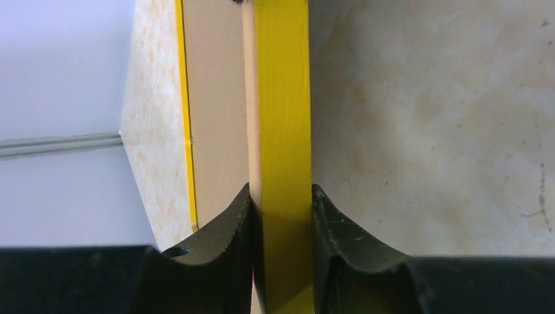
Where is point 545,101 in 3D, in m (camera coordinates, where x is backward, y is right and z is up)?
(-0.140, 0.123, 0.025)

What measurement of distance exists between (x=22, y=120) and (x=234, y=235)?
32.66 inches

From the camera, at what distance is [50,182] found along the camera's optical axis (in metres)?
0.73

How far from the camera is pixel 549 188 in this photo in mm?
143

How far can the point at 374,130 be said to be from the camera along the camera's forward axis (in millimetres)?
214

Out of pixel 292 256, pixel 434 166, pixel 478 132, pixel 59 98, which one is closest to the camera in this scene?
pixel 292 256

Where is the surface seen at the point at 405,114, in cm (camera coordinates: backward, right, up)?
(-19.4, 8.0, 2.7)

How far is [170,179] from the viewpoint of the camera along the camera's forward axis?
558 mm

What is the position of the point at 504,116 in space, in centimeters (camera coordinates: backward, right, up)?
(-15.3, 11.3, 2.0)

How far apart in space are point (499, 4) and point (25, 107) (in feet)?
2.75

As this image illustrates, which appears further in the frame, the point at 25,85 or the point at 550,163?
the point at 25,85

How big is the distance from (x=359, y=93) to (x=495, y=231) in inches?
4.57

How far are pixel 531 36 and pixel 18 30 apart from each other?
73.2 cm

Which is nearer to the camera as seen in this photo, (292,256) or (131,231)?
(292,256)

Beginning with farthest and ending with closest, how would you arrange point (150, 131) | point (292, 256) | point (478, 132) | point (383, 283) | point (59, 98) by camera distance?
1. point (59, 98)
2. point (150, 131)
3. point (478, 132)
4. point (292, 256)
5. point (383, 283)

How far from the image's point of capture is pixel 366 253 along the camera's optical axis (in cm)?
7.3

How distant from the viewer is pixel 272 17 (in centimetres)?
10.3

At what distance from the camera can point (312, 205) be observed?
116mm

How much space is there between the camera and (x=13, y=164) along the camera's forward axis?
72.3 centimetres

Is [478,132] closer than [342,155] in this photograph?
Yes

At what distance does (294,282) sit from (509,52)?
0.15 metres

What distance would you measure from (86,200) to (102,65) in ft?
1.02

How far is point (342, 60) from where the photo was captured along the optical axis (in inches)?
8.92
